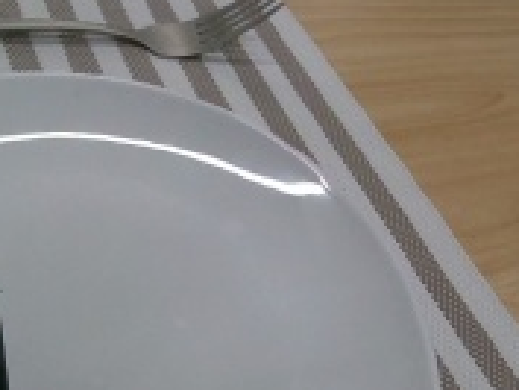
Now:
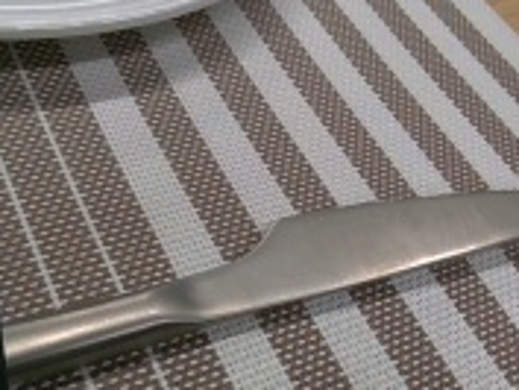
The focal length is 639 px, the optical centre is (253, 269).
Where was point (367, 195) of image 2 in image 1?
out of view
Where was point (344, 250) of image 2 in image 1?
out of view
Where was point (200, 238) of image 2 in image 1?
out of view
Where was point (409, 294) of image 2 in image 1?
out of view
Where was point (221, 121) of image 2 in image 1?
out of view
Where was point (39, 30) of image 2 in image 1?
out of view
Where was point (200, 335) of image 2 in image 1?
out of view
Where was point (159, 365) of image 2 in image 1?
out of view
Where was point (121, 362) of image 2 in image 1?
out of view
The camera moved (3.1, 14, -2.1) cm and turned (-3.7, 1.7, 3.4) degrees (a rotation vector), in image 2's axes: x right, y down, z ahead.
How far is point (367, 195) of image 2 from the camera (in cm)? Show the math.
Same point in image 1: out of view, so can't triangulate
Estimated depth ≈ 16.0 cm
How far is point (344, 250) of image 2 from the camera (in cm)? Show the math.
Same point in image 1: out of view, so can't triangulate
Estimated depth ≈ 14.1 cm
